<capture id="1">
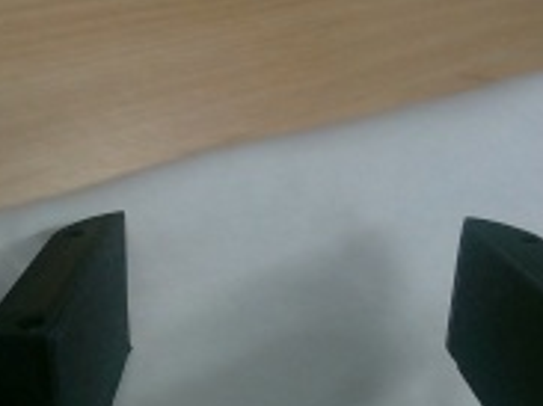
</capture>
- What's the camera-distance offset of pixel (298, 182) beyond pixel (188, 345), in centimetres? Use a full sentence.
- With pixel (188, 345) set to zero depth, pixel (298, 182) sits at 3.4 cm.
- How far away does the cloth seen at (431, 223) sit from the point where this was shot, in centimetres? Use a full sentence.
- The camera sees the cloth seen at (431, 223) at a depth of 15.7 cm.
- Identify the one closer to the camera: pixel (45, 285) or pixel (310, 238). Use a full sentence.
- Between pixel (45, 285) and pixel (310, 238), the one that comes first in depth is pixel (45, 285).
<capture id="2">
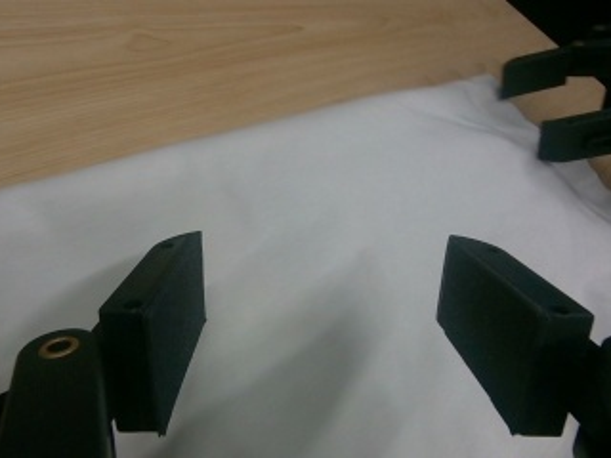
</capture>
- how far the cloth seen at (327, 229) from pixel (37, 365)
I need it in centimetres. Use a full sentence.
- The vector from the cloth seen at (327, 229) to pixel (37, 365) has a length of 10.6 cm.
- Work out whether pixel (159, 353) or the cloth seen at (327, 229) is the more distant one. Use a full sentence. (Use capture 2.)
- Between pixel (159, 353) and the cloth seen at (327, 229), the more distant from the lens is the cloth seen at (327, 229).
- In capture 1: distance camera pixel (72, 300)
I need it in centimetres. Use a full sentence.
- Looking through the camera, pixel (72, 300) is about 7.0 cm away.
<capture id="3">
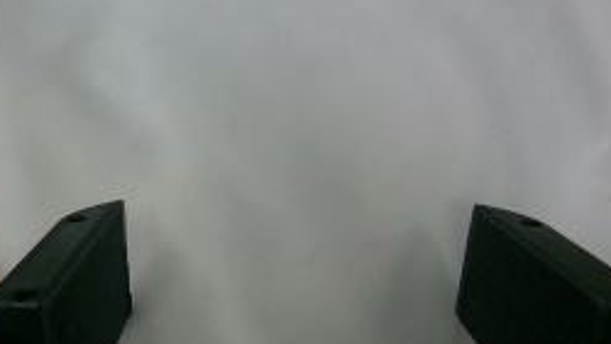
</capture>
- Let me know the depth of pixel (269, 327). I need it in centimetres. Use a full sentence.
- From the viewpoint of this photo, pixel (269, 327) is 10.8 cm away.
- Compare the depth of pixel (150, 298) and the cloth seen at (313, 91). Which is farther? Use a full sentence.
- Between pixel (150, 298) and the cloth seen at (313, 91), the more distant from the lens is the cloth seen at (313, 91).
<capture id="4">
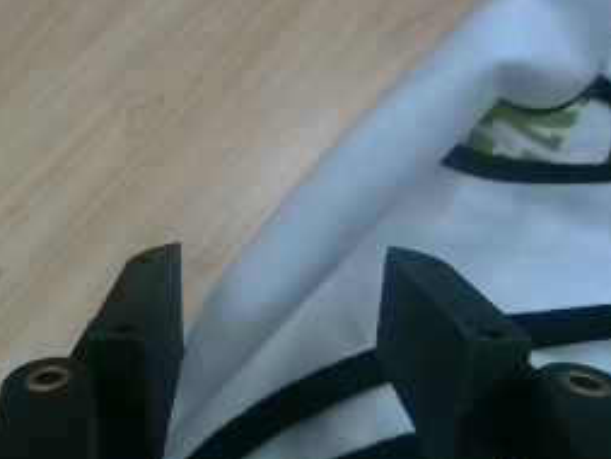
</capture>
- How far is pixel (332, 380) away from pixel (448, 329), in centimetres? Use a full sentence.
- The 3D distance between pixel (332, 380) and pixel (448, 329) comes to 5.4 cm.
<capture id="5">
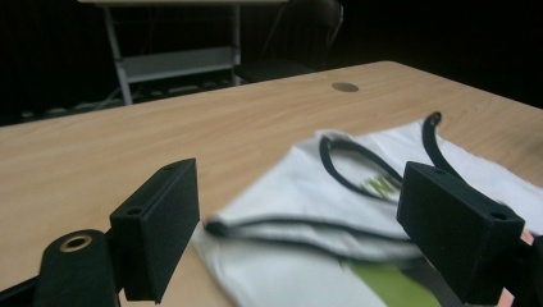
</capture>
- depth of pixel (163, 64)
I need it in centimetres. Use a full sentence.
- The distance from the camera to pixel (163, 64) is 171.2 cm.
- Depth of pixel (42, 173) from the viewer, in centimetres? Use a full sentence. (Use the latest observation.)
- As far as I can tell, pixel (42, 173) is 26.4 cm from the camera.
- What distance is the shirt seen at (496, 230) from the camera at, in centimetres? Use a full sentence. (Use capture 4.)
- Looking through the camera, the shirt seen at (496, 230) is about 14.9 cm away.
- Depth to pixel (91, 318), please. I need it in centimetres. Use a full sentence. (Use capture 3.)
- Pixel (91, 318) sits 7.1 cm from the camera.
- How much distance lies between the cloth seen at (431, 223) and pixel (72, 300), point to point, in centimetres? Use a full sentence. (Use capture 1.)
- Pixel (72, 300) lies at a distance from the cloth seen at (431, 223) of about 10.6 cm.
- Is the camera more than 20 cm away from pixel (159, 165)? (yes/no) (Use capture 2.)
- No
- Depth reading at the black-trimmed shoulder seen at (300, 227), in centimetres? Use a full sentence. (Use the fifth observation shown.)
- The estimated depth of the black-trimmed shoulder seen at (300, 227) from the camera is 21.7 cm.
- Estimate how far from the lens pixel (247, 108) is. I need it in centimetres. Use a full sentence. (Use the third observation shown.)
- The estimated depth of pixel (247, 108) from the camera is 13.9 cm.
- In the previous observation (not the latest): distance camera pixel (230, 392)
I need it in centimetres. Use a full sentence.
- Along the camera's viewing axis, pixel (230, 392) is 12.3 cm out.
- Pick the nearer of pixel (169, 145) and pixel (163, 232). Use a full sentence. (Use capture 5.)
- Comparing pixel (169, 145) with pixel (163, 232), the nearer to the camera is pixel (163, 232).
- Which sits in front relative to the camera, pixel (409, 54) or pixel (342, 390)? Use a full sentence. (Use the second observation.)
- Between pixel (342, 390) and pixel (409, 54), the nearer to the camera turns out to be pixel (342, 390).
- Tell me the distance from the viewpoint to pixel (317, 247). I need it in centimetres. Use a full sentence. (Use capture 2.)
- The picture puts pixel (317, 247) at a depth of 14.5 cm.
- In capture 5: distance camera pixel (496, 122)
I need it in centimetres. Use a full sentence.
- The depth of pixel (496, 122) is 42.1 cm.
